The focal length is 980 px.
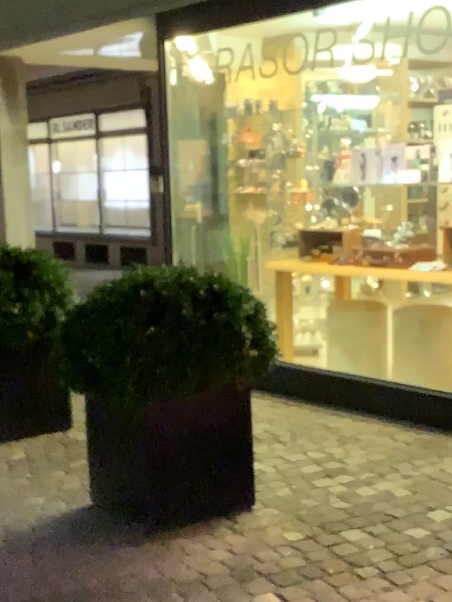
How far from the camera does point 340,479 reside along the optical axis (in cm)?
415

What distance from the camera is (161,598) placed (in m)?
3.06

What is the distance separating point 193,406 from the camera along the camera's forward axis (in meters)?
3.68

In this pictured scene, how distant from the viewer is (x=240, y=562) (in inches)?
131

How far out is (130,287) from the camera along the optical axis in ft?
12.0

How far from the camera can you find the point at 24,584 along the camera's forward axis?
3.22 meters

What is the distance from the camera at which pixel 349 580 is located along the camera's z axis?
313cm

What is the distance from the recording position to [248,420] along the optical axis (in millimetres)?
4982
